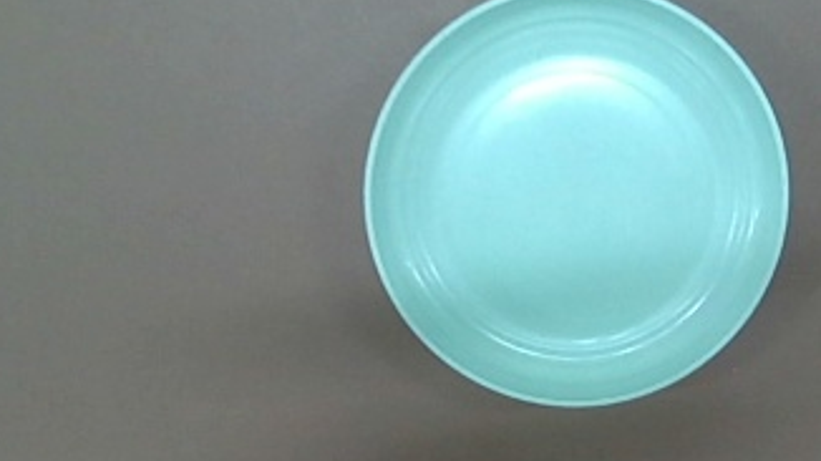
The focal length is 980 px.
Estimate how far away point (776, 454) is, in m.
0.512
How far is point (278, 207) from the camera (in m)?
0.478
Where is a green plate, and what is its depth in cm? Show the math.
Pixel: (577, 175)
Edges: (366, 193), (787, 193)
Apparent span = 787 - 366 = 421 px
Physical span ≈ 19.5 cm
Distance = focal length × physical span / apparent span = 980 × 19.5 / 421 = 45.4 cm
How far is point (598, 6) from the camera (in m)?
0.441
